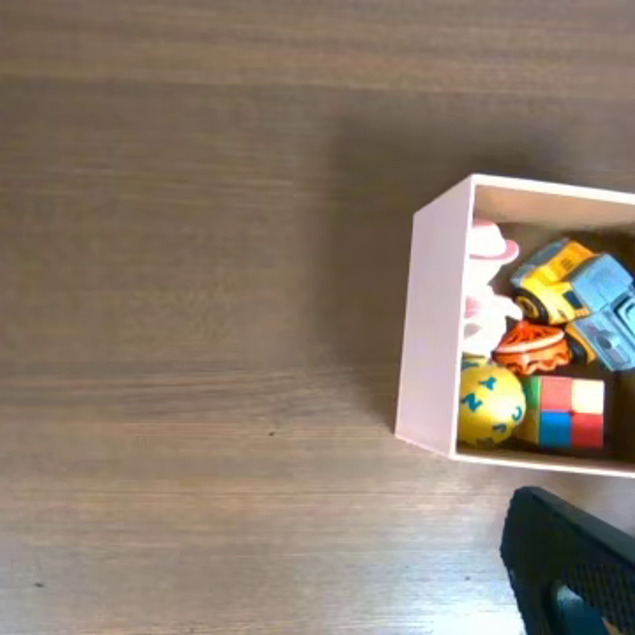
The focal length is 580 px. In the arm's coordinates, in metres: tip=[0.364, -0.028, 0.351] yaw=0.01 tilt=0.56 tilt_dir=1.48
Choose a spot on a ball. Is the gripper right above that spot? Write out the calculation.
Ball: at (493, 399)
Going straight down, the gripper lands at: (207, 406)
Error right in the picture ≈ 0.202 m
Error up in the picture ≈ 0.009 m
Picture right, in the arm's axes = (cos(yaw), sin(yaw)) = (cos(0.01), sin(0.01)) = (1.000, 0.010)
Picture up, in the arm's axes = (-sin(yaw), cos(yaw)) = (-0.010, 1.000)
Move = error right × picture right + error up × picture up = 0.202 × (1.000, 0.010) + 0.009 × (-0.010, 1.000) = (0.202, 0.011) m
Target = tip + move = (0.364, -0.028) + (0.202, 0.011) = (0.566, -0.017) m
Length of the move = √(0.202² + 0.011²) = 0.202 m
Lined up (within 0.02 m)? 0.202 ≥ 0.02, so no
